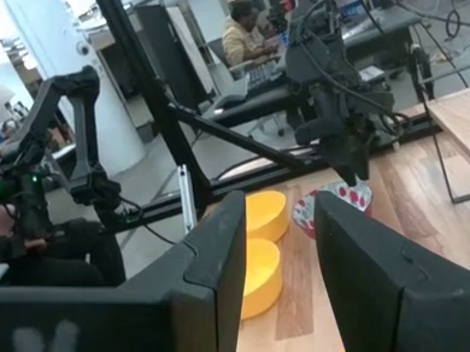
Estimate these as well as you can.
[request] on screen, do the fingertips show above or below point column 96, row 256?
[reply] The fingertips appear above point column 96, row 256 in the photo.
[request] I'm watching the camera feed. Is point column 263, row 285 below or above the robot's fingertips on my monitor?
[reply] In the 2D image, point column 263, row 285 is below the robot's fingertips.
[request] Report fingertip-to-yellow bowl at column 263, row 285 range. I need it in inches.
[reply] About 15.9 in from the yellow bowl at column 263, row 285.
